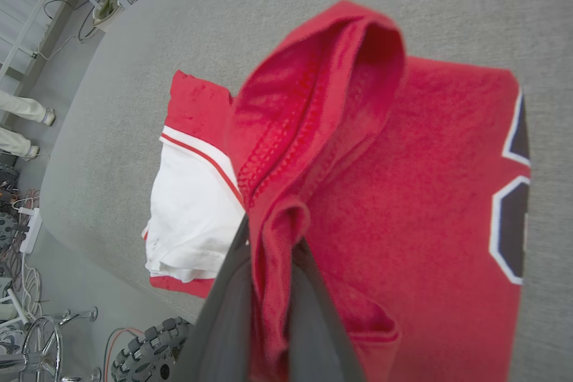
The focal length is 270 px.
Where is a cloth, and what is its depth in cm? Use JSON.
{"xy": [401, 170], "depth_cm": 15.2}
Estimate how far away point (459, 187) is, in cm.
13.8
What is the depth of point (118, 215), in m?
0.328
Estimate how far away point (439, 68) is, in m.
0.153
